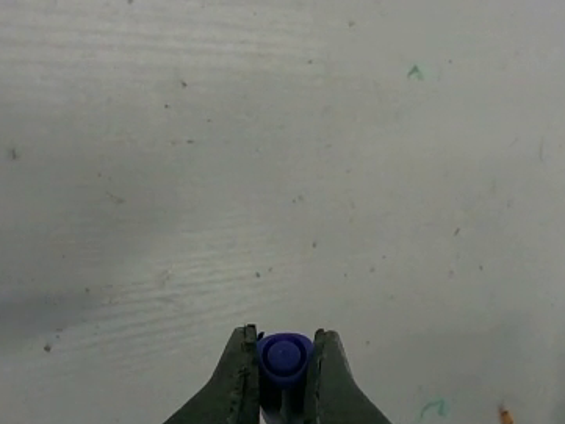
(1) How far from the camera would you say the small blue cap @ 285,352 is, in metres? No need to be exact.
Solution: 0.13 metres
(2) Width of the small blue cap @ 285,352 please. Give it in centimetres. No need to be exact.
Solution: 1 centimetre
